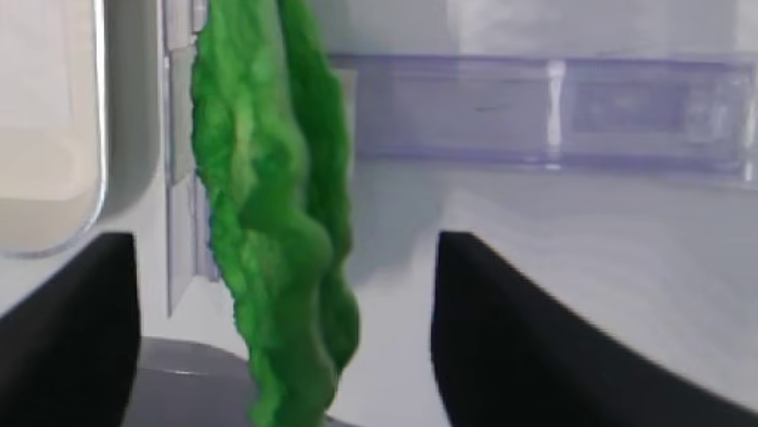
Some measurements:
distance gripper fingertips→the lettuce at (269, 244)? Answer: 14 mm
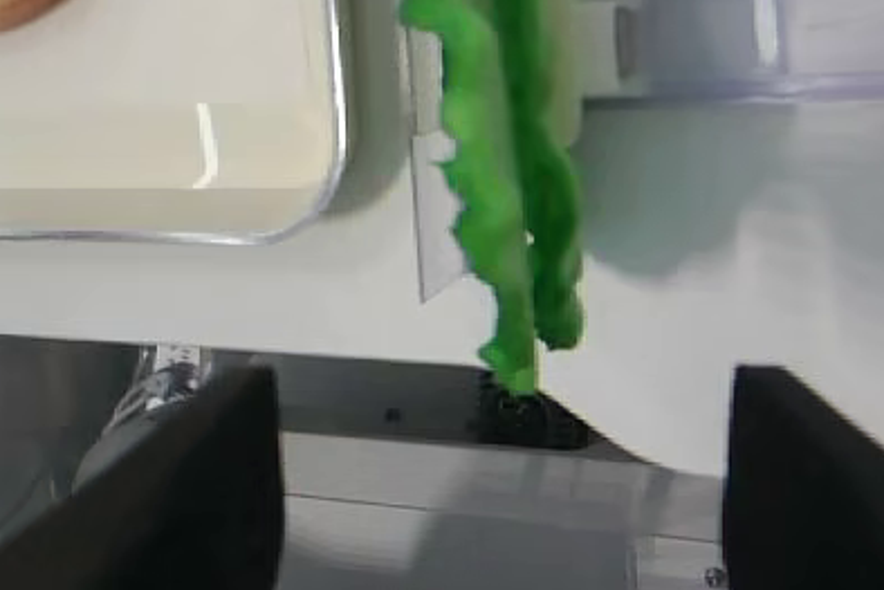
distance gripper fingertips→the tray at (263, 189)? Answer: 202 mm
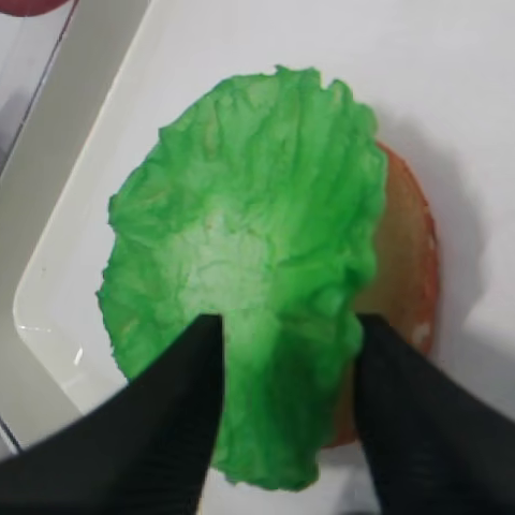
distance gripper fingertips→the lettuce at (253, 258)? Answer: 23 mm
